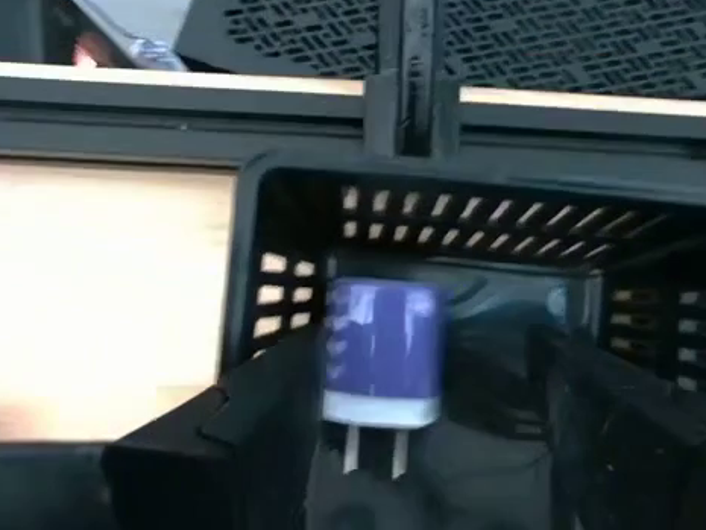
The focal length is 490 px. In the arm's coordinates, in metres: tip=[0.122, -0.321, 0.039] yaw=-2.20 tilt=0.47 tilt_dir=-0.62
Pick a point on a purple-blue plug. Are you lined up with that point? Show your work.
Purple-blue plug: pixel (380, 360)
Where the gripper would land: (422, 339)
Gap right in the picture ≈ -0.010 m
Gap up in the picture ≈ -0.005 m
Picture right, in the arm's axes = (cos(yaw), sin(yaw)) = (cos(-2.20), sin(-2.20)) = (-0.589, -0.808)
Picture up, in the arm's axes = (-sin(yaw), cos(yaw)) = (0.808, -0.589)
Move = gap right × picture right + gap up × picture up = -0.010 × (-0.589, -0.808) + (-0.005) × (0.808, -0.589) = (0.002, 0.011) m
Target = tip + move = (0.122, -0.321) + (0.002, 0.011) = (0.124, -0.310) m
Length of the move = √(0.002² + 0.011²) = 0.011 m
Lined up (within 0.02 m)? 0.011 < 0.02, so yes
